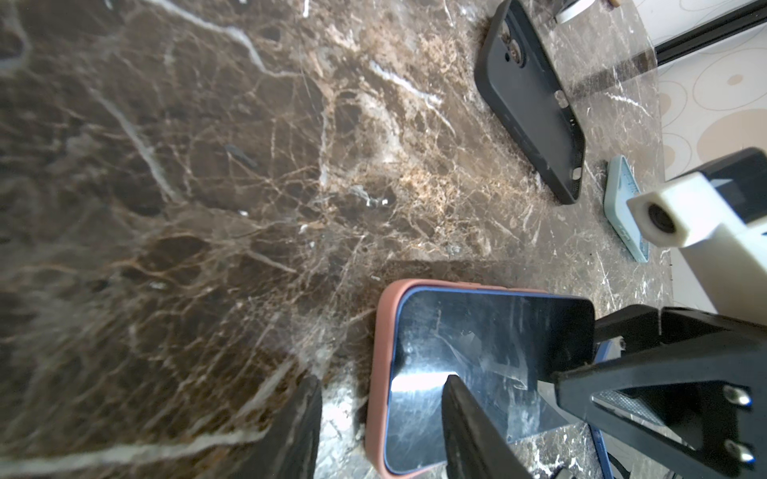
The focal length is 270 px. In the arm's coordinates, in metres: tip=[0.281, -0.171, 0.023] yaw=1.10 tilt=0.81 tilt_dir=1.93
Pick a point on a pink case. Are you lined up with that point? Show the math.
Pink case: pixel (380, 352)
Spot straight below the gripper: (352, 377)
Error right in the picture: about 0.008 m
Error up in the picture: about 0.011 m
Picture right, in the arm's axes = (cos(yaw), sin(yaw)) = (cos(1.10), sin(1.10)) = (0.454, 0.891)
Picture up, in the arm's axes = (-sin(yaw), cos(yaw)) = (-0.891, 0.454)
Move = error right * picture right + error up * picture up = 0.008 * (0.454, 0.891) + 0.011 * (-0.891, 0.454) = (-0.006, 0.012) m
Target = tip + move = (0.281, -0.171) + (-0.006, 0.012) = (0.275, -0.159) m
Distance to move = sqrt((-0.006)^2 + 0.012^2) = 0.013 m
Lined up (within 0.02 m)? 0.013 < 0.02, so yes
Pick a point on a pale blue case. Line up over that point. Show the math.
Pale blue case: pixel (618, 186)
Spot straight below the gripper: (352, 377)
Error right in the picture: about 0.327 m
Error up in the picture: about 0.124 m
Picture right, in the arm's axes = (cos(yaw), sin(yaw)) = (cos(1.10), sin(1.10)) = (0.454, 0.891)
Picture up, in the arm's axes = (-sin(yaw), cos(yaw)) = (-0.891, 0.454)
Move = error right * picture right + error up * picture up = 0.327 * (0.454, 0.891) + 0.124 * (-0.891, 0.454) = (0.038, 0.348) m
Target = tip + move = (0.281, -0.171) + (0.038, 0.348) = (0.319, 0.177) m
Distance to move = sqrt(0.038^2 + 0.348^2) = 0.350 m
Lined up already (within 0.02 m)? 0.350 >= 0.02, so no
